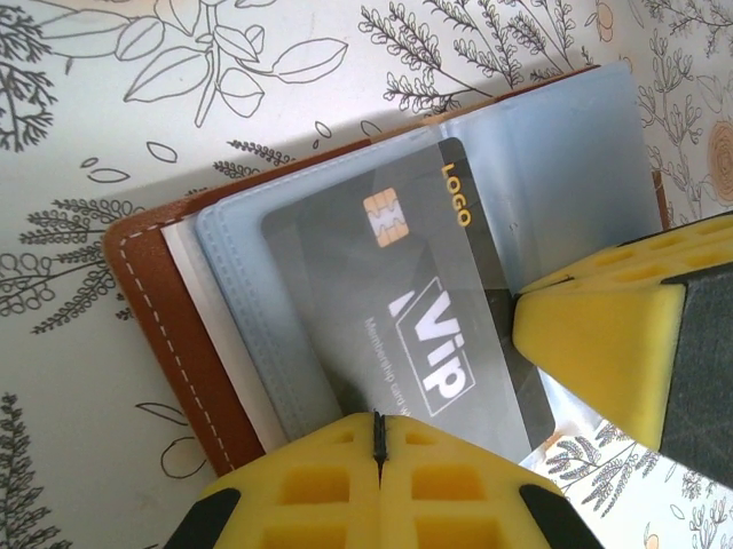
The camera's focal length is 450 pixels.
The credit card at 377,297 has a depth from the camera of 9.5 centimeters.
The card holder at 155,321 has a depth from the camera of 7.7 centimeters.
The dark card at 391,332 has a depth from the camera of 9.7 centimeters.
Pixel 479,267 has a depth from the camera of 11.0 centimeters.
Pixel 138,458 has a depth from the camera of 8.1 centimeters.
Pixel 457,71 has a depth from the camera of 12.2 centimeters.
